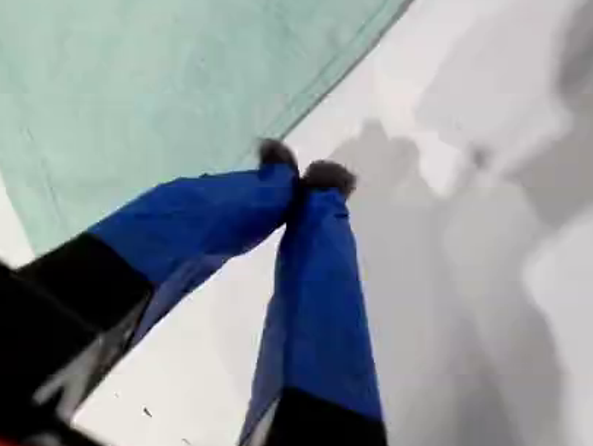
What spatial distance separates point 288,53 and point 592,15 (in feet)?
0.257

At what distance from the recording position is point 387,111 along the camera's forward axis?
0.171m

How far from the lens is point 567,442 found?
0.150 metres

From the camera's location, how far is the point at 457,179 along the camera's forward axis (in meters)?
0.161

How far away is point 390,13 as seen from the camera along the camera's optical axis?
167 mm

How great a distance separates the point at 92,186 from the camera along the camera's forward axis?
25.6 centimetres

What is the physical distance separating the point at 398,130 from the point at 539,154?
34 mm

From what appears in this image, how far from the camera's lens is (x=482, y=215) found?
0.158 meters

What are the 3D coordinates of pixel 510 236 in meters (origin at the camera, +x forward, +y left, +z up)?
(0.154, -0.046, -0.003)

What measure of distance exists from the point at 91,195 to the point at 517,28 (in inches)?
6.44

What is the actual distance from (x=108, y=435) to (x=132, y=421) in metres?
0.015

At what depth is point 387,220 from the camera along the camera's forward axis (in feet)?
0.570

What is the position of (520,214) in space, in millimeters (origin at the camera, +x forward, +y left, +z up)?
(152, -47, 2)

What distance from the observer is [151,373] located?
0.233 metres

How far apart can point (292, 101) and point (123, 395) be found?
120mm

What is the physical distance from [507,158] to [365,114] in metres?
0.038

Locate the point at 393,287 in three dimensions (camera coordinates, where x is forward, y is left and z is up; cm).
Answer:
(17.4, -2.4, -1.6)

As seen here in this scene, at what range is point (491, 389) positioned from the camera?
160 millimetres
